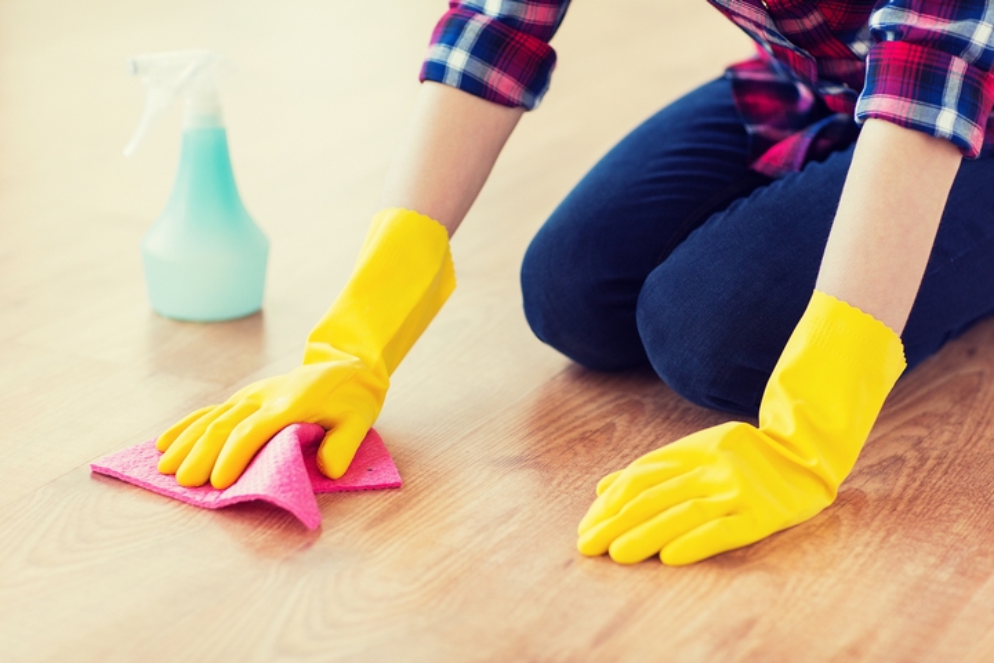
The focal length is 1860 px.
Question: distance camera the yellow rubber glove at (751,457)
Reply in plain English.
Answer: That's 1.31 m.

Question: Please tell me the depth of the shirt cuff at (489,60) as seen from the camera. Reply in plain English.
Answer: 1.48 m, roughly.

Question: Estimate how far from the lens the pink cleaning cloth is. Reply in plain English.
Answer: It's 1.33 m away.

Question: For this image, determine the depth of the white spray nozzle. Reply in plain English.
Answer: Somewhere near 1.59 m.

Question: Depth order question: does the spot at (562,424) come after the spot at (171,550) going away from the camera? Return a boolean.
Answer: true

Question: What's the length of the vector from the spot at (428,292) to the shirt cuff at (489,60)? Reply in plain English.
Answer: They're about 0.19 m apart.

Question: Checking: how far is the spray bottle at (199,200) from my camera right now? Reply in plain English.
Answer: That's 1.64 m.

